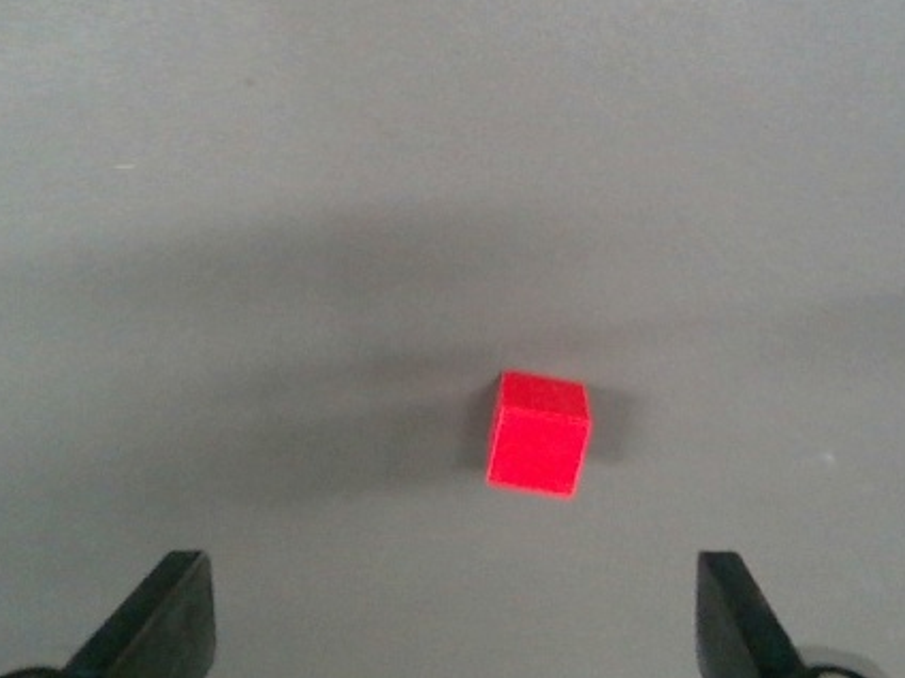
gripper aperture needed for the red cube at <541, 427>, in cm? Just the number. 3.6
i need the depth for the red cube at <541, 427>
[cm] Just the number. 32.0
